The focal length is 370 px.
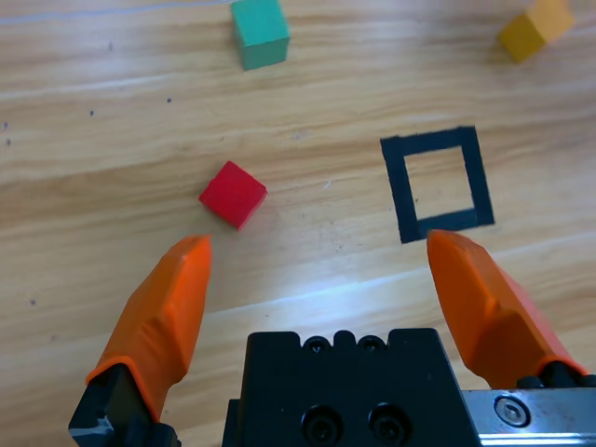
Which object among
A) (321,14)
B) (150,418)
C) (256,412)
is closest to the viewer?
(256,412)

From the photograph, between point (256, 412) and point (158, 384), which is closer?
point (256, 412)

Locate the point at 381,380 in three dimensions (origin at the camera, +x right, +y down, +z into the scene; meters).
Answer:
(0.016, 0.029, 0.068)

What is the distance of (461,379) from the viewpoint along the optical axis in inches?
13.37

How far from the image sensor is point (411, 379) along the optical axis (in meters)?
0.07

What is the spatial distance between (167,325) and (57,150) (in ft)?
0.96

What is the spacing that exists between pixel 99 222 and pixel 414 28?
1.163 ft

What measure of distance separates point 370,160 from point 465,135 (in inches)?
4.11

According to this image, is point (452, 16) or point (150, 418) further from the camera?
point (452, 16)

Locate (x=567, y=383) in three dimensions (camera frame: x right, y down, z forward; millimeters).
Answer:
(56, 33, 75)

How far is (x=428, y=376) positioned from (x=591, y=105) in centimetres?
46.4

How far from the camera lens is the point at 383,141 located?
0.35 metres

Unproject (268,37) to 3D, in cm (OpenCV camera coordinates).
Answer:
(-2.4, -15.8, 30.5)

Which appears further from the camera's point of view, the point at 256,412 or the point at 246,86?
the point at 246,86

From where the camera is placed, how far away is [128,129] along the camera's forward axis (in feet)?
1.06

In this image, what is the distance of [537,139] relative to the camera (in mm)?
378

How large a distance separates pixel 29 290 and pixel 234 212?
18.4 cm

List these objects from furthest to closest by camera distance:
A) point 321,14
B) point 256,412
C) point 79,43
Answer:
1. point 321,14
2. point 79,43
3. point 256,412

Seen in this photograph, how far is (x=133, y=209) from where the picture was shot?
1.043 feet

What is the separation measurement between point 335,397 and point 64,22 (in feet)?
1.30

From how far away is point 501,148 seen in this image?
371 millimetres

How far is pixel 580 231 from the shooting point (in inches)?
14.82

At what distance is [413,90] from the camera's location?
36.3 cm
